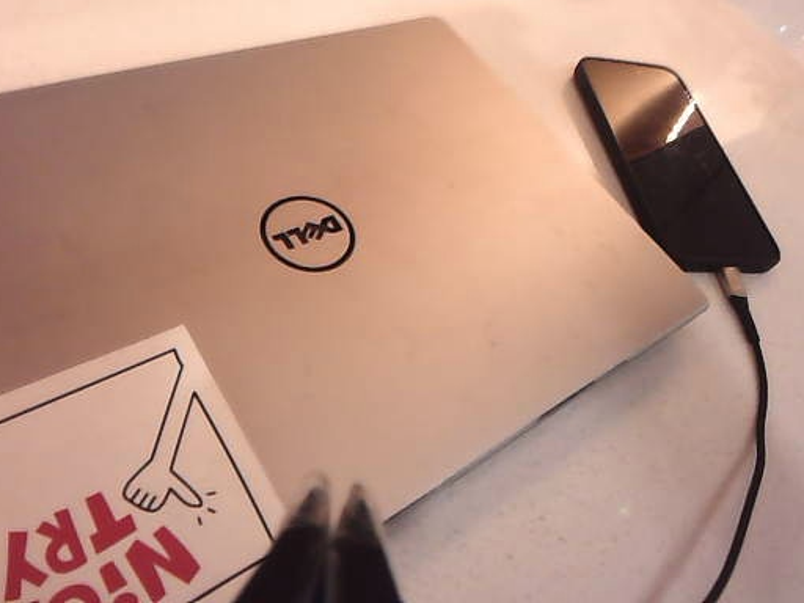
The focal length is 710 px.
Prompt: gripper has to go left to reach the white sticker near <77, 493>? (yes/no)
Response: yes

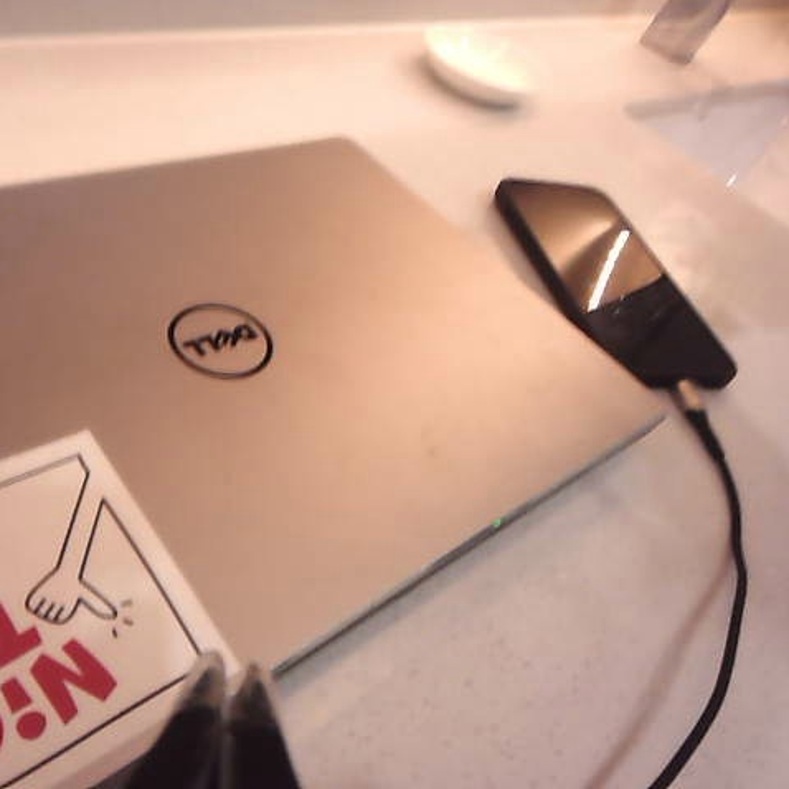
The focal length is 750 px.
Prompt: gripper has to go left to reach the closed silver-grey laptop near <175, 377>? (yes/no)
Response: yes

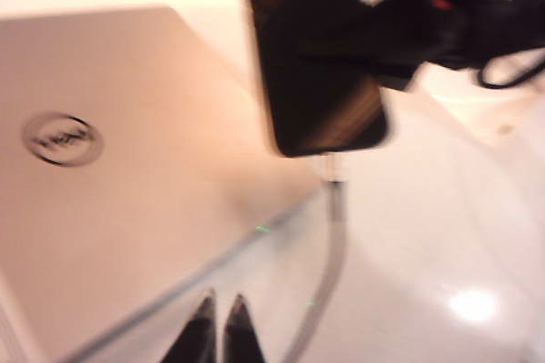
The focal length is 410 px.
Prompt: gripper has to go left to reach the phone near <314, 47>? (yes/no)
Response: no

